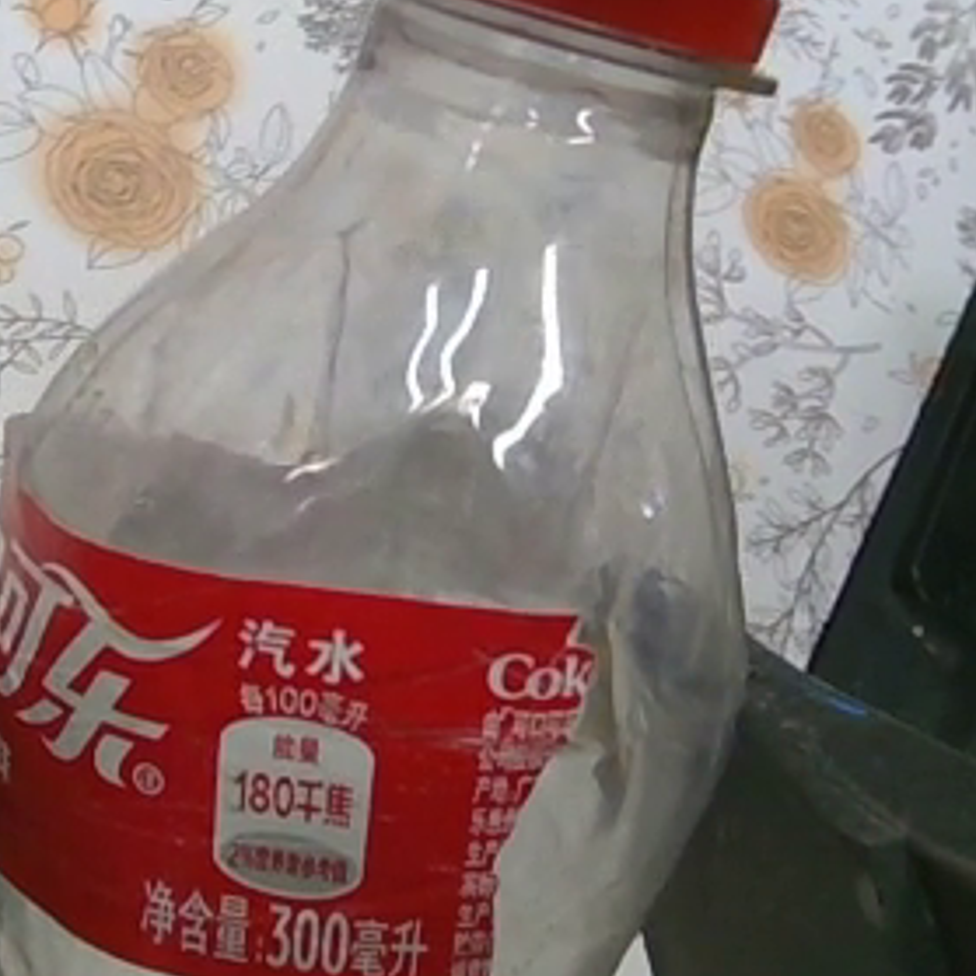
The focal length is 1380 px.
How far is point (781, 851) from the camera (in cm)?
8.9
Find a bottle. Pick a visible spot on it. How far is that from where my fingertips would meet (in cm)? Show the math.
Where the fingertips would meet: pixel (320, 592), depth ≈ 14.9 cm
Bottle: pixel (365, 624), depth ≈ 8.5 cm
Forward = object depth − fingertip depth = 8.5 − 14.9 = -6.4 cm
Right of the fingertips ≈ 0.3 cm
Down from the fingertips ≈ -0.6 cm
Straight-line distance = √(forward² + right² + down²) = √((-6.4)² + 0.3² + (-0.6)²) = 6.4 cm
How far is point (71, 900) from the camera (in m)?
0.094
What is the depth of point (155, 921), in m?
0.091
